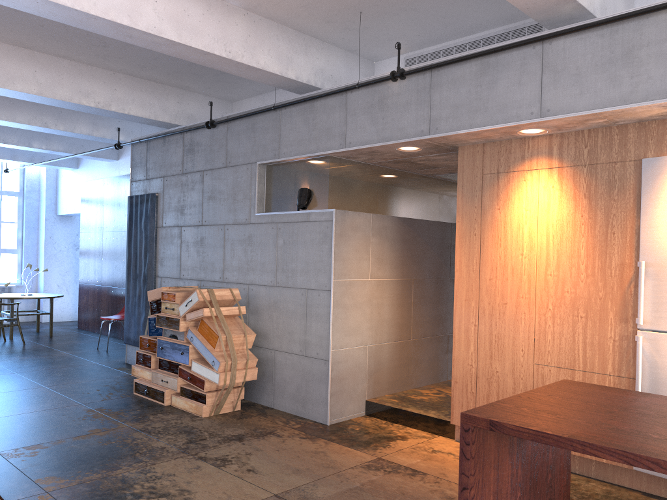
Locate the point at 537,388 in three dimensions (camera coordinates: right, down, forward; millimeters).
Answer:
(994, 699, 3190)

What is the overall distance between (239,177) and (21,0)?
9.64 ft

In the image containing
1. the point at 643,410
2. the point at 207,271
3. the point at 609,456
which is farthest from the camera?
the point at 207,271

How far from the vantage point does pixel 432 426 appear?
5523 mm

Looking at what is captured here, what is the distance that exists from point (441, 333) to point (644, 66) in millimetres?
4073

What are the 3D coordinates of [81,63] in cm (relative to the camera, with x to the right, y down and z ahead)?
(-339, -244, 708)

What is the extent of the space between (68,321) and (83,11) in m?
10.9

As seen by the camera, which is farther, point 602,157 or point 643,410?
point 602,157

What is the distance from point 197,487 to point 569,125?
383 cm

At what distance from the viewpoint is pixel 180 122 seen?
26.5ft

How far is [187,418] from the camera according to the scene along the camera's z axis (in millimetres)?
5827

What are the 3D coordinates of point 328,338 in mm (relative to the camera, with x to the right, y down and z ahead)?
(-292, 751, 5729)

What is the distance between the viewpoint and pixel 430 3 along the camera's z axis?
17.0 ft

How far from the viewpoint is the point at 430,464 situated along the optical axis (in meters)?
4.69

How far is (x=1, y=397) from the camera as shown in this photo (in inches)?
254

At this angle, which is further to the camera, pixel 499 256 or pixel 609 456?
pixel 499 256

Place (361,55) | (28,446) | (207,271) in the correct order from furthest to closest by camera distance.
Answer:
(207,271) > (361,55) > (28,446)

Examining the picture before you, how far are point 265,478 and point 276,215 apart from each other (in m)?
2.93

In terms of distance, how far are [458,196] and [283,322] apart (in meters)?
2.31

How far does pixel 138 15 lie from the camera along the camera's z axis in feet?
15.3

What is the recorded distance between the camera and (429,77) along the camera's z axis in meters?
4.94

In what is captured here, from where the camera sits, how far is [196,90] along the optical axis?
26.6 feet

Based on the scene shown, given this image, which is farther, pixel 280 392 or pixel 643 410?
pixel 280 392
